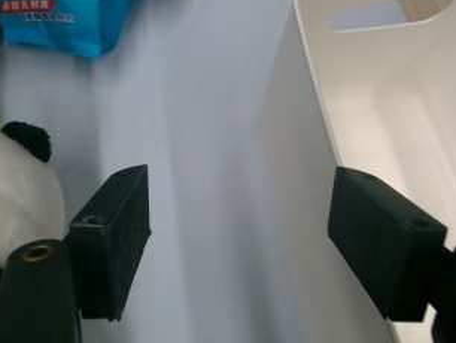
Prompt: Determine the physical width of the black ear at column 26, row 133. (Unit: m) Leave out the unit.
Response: 0.016

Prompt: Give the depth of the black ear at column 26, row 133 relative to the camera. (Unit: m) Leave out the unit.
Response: 0.216

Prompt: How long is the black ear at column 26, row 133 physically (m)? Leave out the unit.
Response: 0.032

